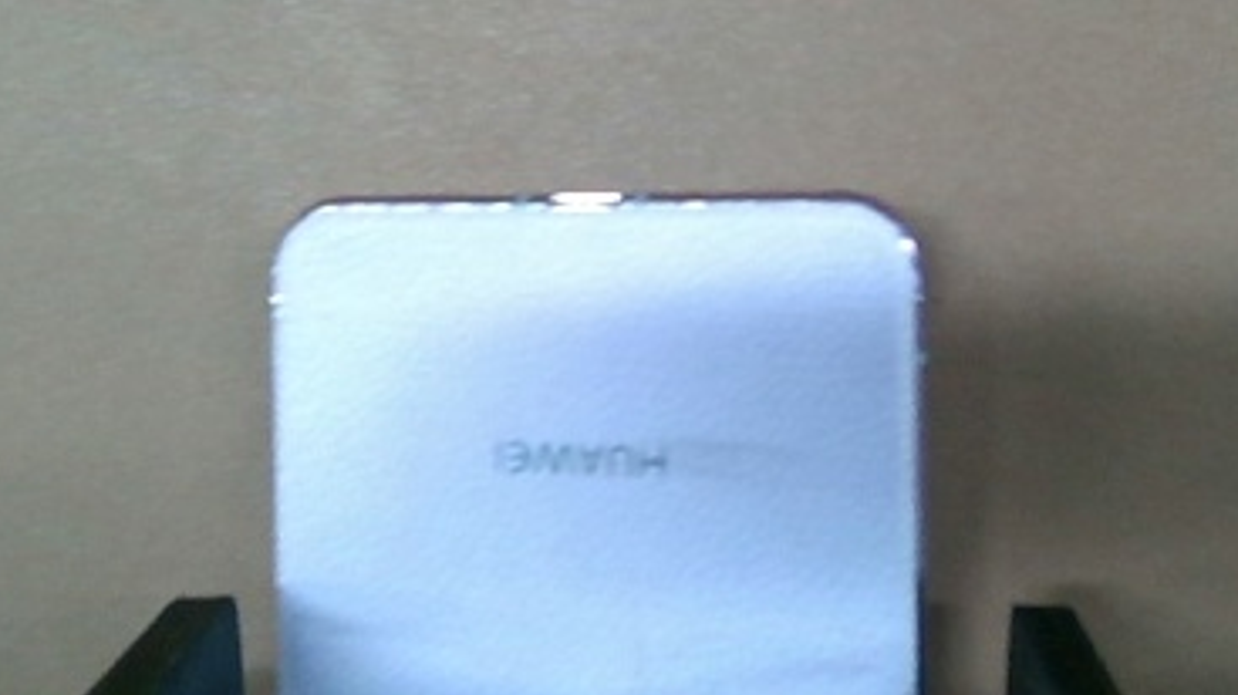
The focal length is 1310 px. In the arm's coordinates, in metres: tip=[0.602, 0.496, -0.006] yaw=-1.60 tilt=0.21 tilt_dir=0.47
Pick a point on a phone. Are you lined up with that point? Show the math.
Phone: at (598, 548)
Spot straight below the gripper: (637, 639)
Offset right in the image ≈ -0.001 m
Offset up in the image ≈ 0.015 m
Image right, in the arm's axes = (cos(yaw), sin(yaw)) = (cos(-1.60), sin(-1.60)) = (-0.029, -1.000)
Image up, in the arm's axes = (-sin(yaw), cos(yaw)) = (1.000, -0.029)
Move = offset right × image right + offset up × image up = -0.001 × (-0.029, -1.000) + 0.015 × (1.000, -0.029) = (0.015, 0.001) m
Goal = tip + move = (0.602, 0.496) + (0.015, 0.001) = (0.617, 0.497) m
Length of the move = √(0.015² + 0.001²) = 0.015 m
Lined up (within 0.02 m)? 0.015 < 0.02, so yes
